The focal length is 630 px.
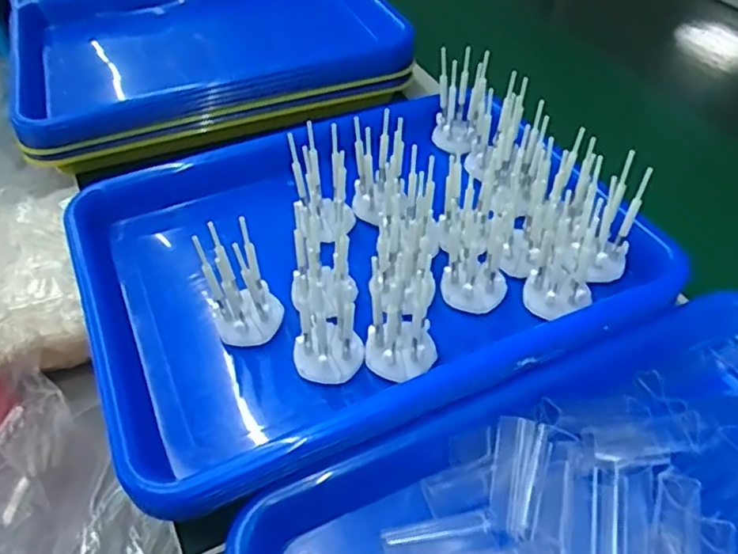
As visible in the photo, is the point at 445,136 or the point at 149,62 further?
the point at 149,62

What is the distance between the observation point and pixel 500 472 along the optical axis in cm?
31.4

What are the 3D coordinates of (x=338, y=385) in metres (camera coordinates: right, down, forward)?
(-0.017, 0.059, 0.343)

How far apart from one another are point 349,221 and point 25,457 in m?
0.563

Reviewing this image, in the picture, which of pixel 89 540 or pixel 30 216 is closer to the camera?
pixel 89 540

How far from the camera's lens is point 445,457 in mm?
322

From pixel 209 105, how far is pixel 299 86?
78 millimetres

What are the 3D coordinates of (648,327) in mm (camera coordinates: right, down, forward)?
(159, 29, 360)

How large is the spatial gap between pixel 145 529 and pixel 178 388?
510 millimetres

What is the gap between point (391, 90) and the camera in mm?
559

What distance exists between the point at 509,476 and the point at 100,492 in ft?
2.124

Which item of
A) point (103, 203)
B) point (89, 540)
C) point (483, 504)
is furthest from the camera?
point (89, 540)

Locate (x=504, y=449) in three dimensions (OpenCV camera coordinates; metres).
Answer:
(0.068, 0.087, 0.317)

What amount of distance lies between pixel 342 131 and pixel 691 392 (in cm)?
25.8

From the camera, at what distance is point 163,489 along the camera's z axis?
28.0cm

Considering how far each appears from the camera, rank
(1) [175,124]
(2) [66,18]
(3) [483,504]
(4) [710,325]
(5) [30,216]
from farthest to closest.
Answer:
(5) [30,216] > (2) [66,18] > (1) [175,124] > (4) [710,325] > (3) [483,504]

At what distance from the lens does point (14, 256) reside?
3.485 feet

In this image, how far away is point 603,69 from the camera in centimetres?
192.6

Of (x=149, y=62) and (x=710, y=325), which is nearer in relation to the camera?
(x=710, y=325)

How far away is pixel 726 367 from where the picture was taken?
367 mm

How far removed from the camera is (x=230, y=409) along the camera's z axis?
1.095ft

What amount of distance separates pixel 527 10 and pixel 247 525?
1740 millimetres

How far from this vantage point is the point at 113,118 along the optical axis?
18.13 inches
